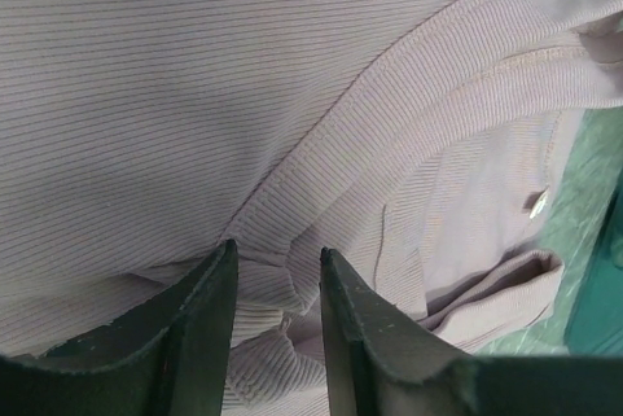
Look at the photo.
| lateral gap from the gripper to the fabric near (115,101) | Left: 3.6cm |
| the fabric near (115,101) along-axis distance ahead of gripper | 0.8cm |
